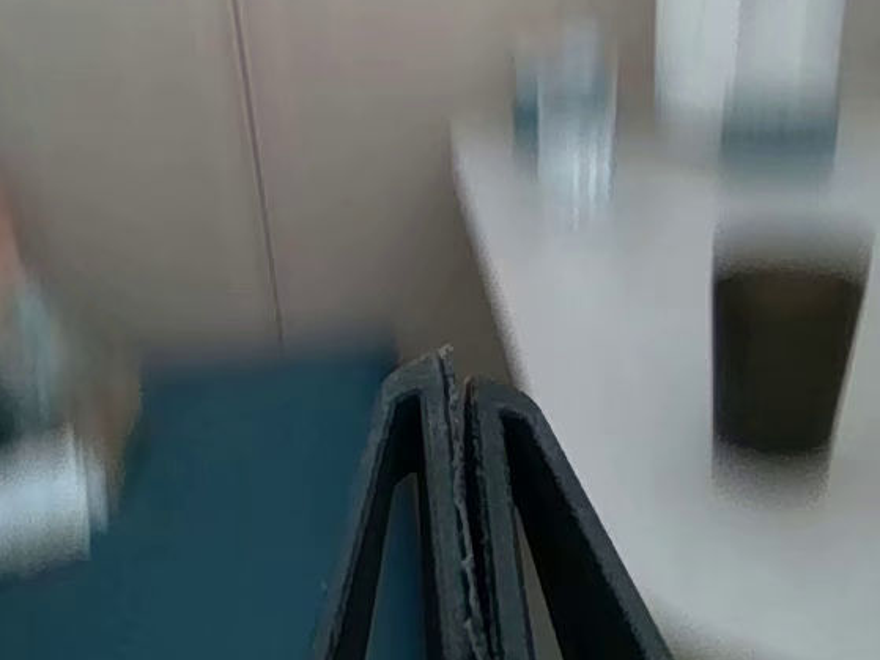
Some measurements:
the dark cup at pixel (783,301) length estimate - 4.2 inches
